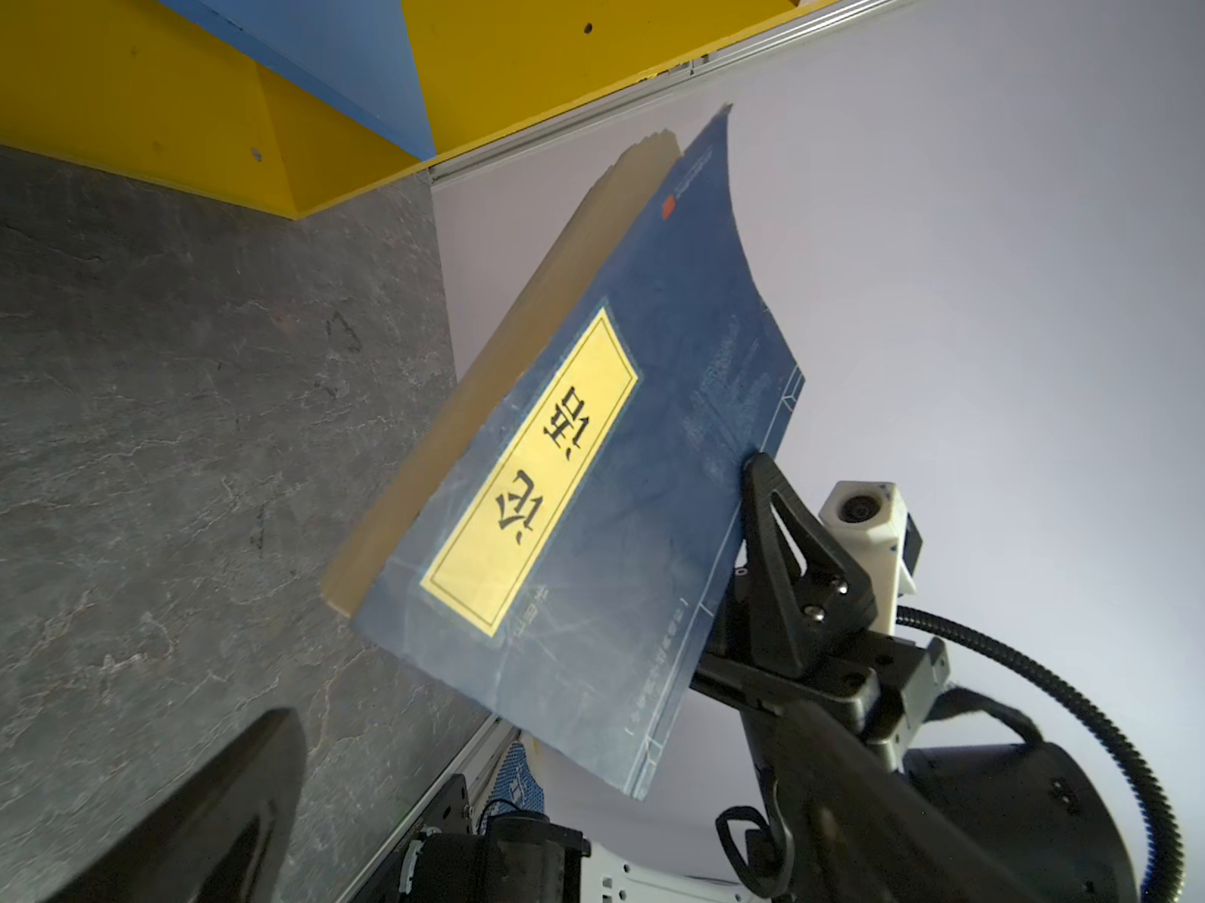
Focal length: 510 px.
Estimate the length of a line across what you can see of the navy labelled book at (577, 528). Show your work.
Real size ≈ 18.5 cm
Edge pixels: (475, 700), (743, 253)
Apparent size = √((743 − 475)² + (700 − 253)²) = 521 px
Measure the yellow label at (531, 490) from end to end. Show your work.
Real size ≈ 9.1 cm
Edge pixels: (455, 610), (622, 348)
Apparent size = √((622 − 455)² + (610 − 348)²) = 311 px
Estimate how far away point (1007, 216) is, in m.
0.583
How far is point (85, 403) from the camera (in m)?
0.265
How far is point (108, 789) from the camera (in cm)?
24.6
